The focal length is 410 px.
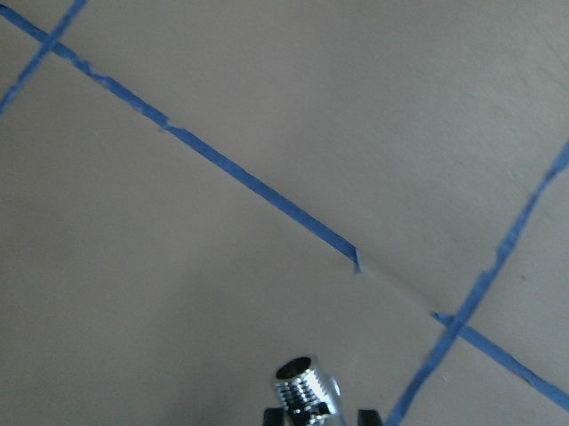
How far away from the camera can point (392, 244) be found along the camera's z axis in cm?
31.6

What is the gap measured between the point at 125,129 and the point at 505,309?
1.084 ft

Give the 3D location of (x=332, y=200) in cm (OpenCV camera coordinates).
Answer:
(3.7, -0.9, 32.4)

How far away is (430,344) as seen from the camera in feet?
0.999

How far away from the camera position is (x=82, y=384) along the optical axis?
31.7 cm

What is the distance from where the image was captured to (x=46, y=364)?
32.0 cm

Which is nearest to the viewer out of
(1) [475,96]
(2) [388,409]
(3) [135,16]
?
(2) [388,409]

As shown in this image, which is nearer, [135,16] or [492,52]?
[492,52]

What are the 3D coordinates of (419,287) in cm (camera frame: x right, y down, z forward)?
(10.1, 5.8, 31.0)

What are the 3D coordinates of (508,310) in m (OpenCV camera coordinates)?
(0.166, 0.073, 0.305)

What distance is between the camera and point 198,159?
1.099 ft

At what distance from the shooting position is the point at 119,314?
0.322 metres

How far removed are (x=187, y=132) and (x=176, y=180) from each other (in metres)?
0.041

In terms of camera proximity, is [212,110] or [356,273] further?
[212,110]

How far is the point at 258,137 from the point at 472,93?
17.5 centimetres

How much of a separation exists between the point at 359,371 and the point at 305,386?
0.152 meters

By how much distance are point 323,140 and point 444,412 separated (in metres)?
0.223

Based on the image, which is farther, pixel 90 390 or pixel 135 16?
pixel 135 16

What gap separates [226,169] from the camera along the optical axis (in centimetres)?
33.2

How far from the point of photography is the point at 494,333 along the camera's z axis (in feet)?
0.995

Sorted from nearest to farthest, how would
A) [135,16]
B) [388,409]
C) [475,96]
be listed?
[388,409] < [475,96] < [135,16]

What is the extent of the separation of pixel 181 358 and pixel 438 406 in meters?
0.194

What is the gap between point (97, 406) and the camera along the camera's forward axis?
31.4 cm
